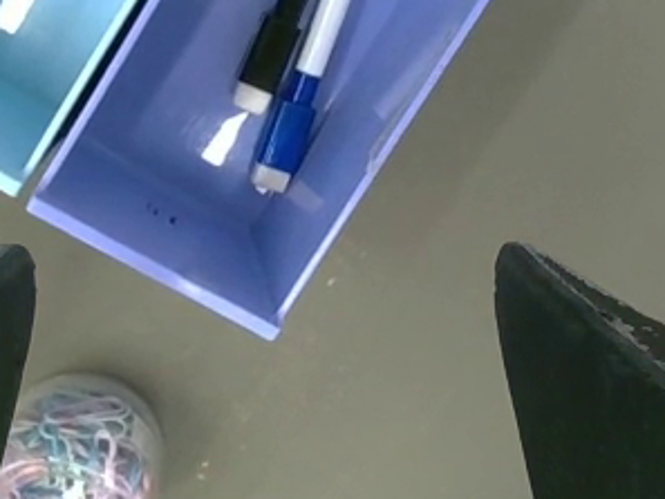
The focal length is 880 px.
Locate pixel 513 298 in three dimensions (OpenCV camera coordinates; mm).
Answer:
(28, 7, 142)

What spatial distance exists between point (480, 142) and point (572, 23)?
0.051 meters

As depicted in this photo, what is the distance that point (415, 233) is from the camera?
31.4cm

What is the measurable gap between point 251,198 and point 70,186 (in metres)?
0.076

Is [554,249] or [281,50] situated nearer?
[281,50]

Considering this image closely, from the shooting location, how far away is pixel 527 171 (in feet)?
1.024

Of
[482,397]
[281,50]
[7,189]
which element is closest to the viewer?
[7,189]

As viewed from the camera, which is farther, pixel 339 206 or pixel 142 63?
pixel 142 63

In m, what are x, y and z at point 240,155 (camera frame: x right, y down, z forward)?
(-0.031, -0.032, 0.293)

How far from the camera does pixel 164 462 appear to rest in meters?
0.331

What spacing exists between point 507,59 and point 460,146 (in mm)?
34

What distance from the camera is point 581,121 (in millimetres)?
309

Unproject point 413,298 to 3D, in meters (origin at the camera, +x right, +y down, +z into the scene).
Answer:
(0.029, 0.017, 0.322)

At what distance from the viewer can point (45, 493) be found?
27.4 cm

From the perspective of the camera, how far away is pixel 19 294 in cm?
13.9

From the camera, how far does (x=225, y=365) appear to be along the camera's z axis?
321 millimetres

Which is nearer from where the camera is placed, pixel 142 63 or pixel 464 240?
pixel 142 63

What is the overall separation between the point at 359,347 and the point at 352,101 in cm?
9.5

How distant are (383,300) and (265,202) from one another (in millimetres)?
57

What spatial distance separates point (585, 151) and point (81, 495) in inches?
7.99

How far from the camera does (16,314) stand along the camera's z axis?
0.138 meters

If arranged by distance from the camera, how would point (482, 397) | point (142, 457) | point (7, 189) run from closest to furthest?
point (7, 189) < point (142, 457) < point (482, 397)

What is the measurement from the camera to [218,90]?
0.937ft
